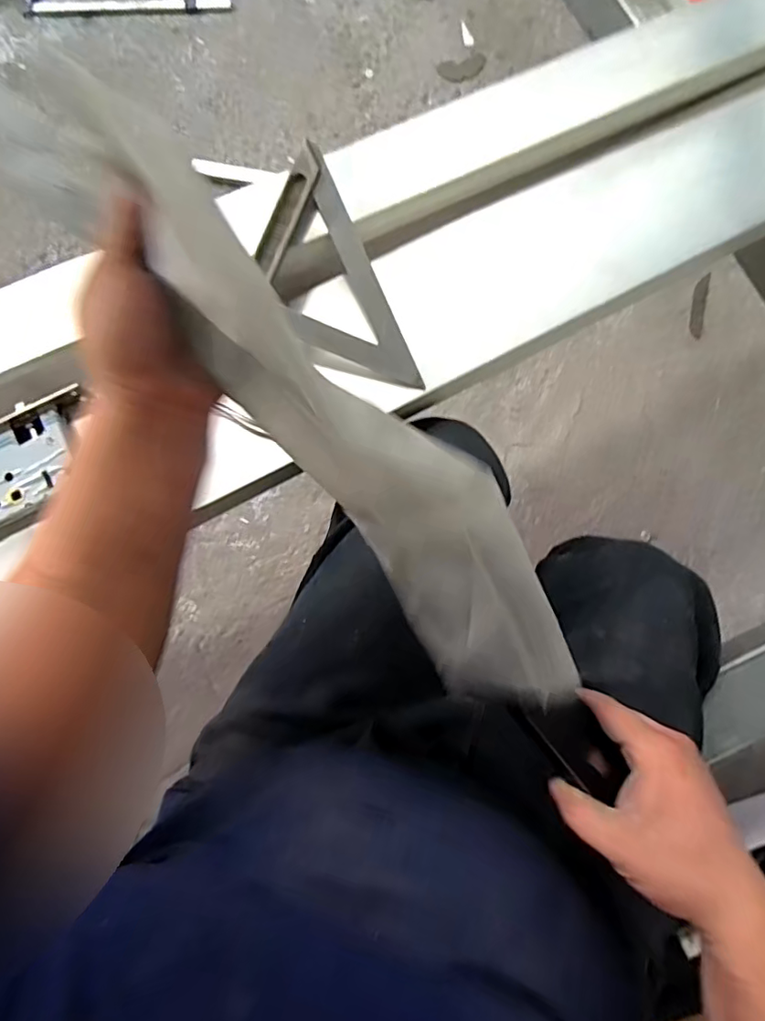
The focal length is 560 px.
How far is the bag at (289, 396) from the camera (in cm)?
31.2
